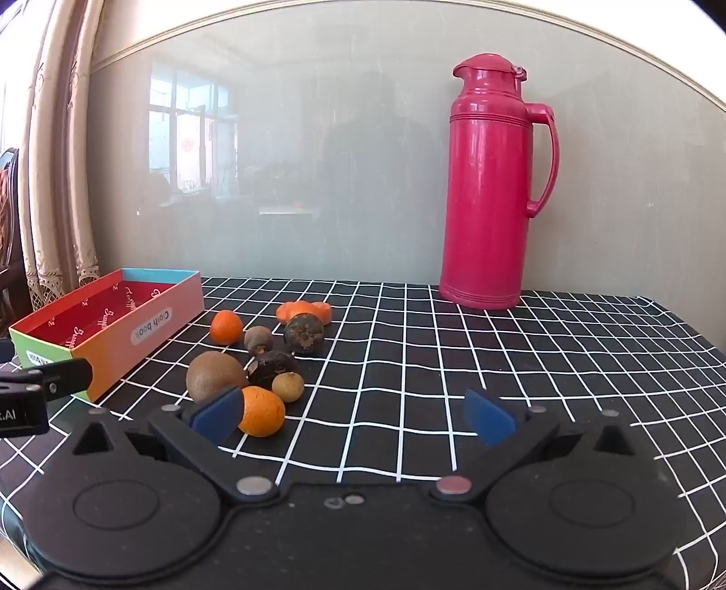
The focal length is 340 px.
Operator: In the photo, is the white grid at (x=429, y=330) right or left of the kiwi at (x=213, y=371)? Format: JSON
Robot: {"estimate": "right"}
Operator: Is the dull greenish-brown small fruit at (x=288, y=385) closer to the camera than the white grid? Answer closer if so, farther if not. Format: JSON
Robot: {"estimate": "closer"}
Operator: Taking the white grid as the fixed target, in which direction, right or left, must the dull greenish-brown small fruit at (x=288, y=385) travel within the frame? Format: JSON
Robot: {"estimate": "right"}
Operator: Is the dark wrinkled round fruit at (x=303, y=330) too big across to fit between gripper fingers set to 100mm? Format: JSON
Robot: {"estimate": false}
Operator: When the white grid is moved over to the kiwi, does it end up farther from the camera or closer to it? Format: JSON
Robot: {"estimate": "closer"}
